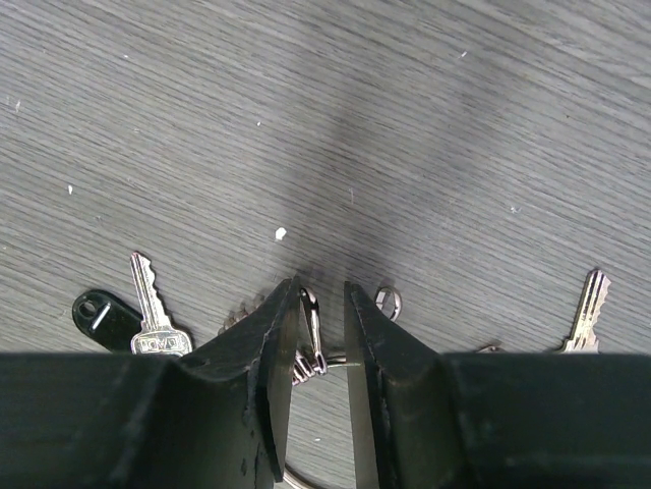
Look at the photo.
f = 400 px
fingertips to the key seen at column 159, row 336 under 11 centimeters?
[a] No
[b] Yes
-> [b] Yes
